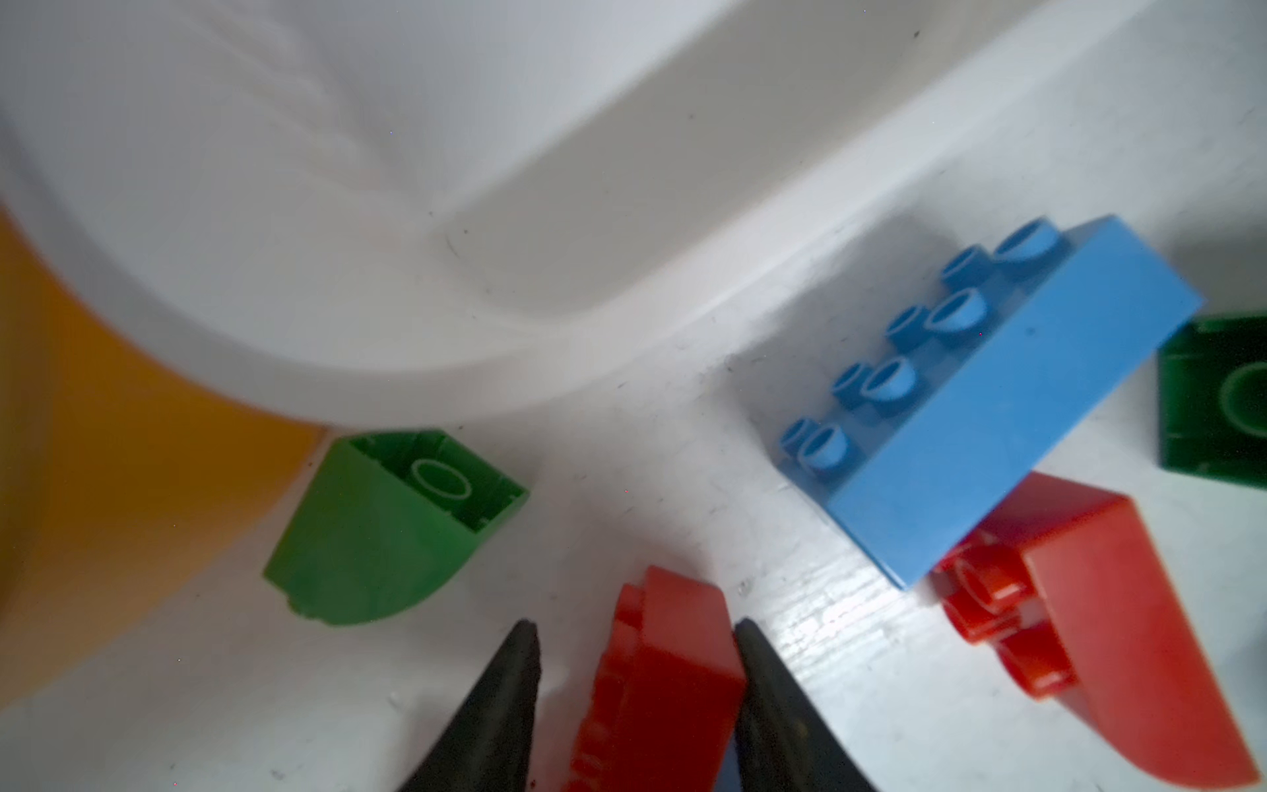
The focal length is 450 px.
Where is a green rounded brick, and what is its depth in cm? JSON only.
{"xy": [391, 528], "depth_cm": 8.3}
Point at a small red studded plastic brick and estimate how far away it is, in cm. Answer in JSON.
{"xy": [658, 672], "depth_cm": 7.7}
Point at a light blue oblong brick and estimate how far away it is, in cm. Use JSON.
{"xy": [994, 411], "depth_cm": 7.2}
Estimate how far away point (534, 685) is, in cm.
9.3
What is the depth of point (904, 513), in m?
0.074
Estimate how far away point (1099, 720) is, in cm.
7.3
